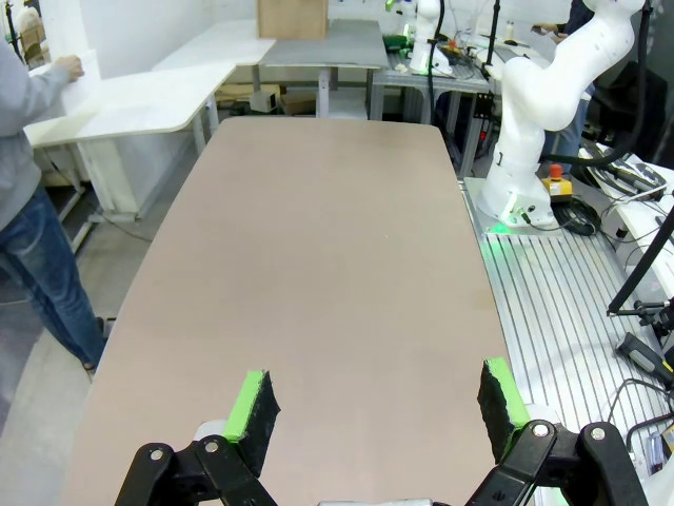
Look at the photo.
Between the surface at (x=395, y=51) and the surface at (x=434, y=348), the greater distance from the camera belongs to the surface at (x=395, y=51).
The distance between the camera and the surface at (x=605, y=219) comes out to 1.0 metres.
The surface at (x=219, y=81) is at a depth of 1.3 metres.
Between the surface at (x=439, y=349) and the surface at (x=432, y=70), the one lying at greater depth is the surface at (x=432, y=70).
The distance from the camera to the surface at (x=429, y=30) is 1.6 metres.
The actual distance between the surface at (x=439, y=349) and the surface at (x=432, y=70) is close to 1.7 metres.
